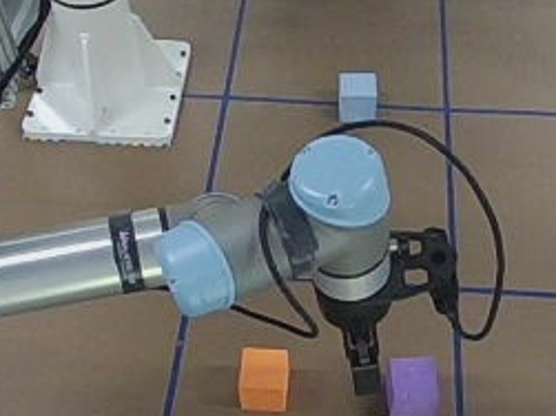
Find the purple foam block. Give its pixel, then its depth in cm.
(413, 381), 107.2 cm
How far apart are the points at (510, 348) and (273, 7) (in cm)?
87.3
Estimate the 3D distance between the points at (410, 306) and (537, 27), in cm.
72.5
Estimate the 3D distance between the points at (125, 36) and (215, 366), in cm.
58.8
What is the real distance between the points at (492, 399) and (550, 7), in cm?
91.3
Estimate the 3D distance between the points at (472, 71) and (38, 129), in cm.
78.9
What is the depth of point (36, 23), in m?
1.346
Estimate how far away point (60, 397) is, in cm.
112.5
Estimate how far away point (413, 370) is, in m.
1.079
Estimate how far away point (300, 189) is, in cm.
63.2
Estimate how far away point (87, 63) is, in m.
1.348
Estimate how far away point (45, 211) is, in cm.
131.8
